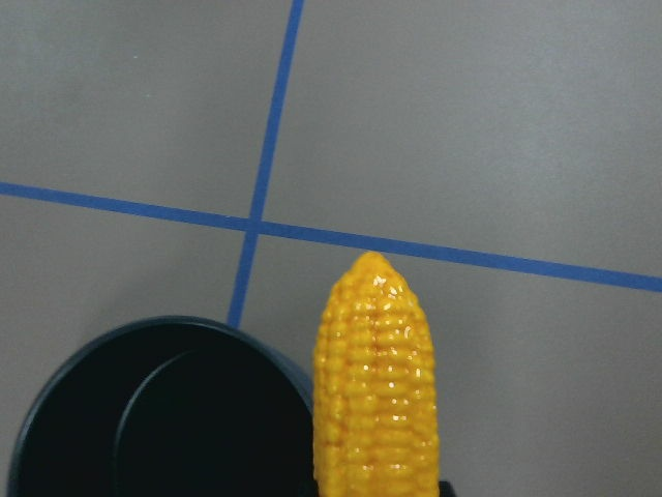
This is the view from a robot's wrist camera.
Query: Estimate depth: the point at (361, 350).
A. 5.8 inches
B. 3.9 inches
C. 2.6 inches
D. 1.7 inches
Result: A.
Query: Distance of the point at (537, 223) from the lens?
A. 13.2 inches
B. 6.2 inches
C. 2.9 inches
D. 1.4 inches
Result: A.
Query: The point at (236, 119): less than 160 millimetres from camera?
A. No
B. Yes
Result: A.
